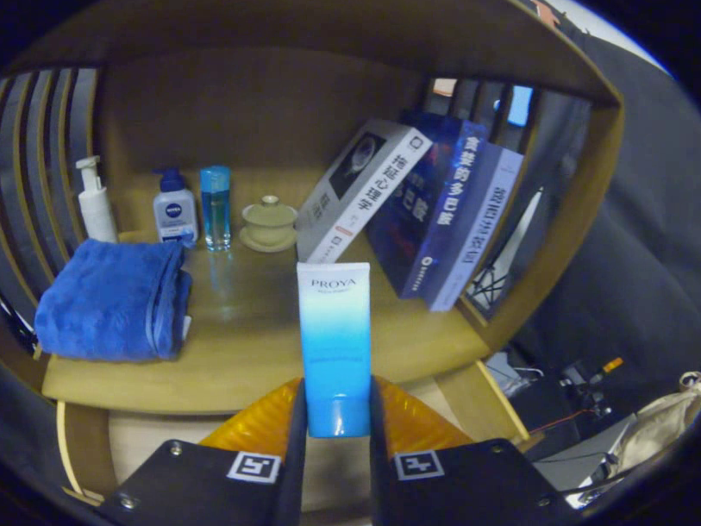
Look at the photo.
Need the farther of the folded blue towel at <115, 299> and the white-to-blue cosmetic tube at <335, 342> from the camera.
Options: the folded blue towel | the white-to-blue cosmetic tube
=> the folded blue towel
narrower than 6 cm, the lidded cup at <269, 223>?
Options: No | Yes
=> No
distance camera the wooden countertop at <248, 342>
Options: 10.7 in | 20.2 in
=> 10.7 in
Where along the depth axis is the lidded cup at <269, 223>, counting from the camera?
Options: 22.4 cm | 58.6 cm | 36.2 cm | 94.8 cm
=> 36.2 cm
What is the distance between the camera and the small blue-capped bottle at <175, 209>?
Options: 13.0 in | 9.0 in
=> 13.0 in
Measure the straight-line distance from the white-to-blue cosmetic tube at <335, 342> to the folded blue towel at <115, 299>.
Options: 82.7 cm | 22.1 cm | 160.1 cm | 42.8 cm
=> 22.1 cm
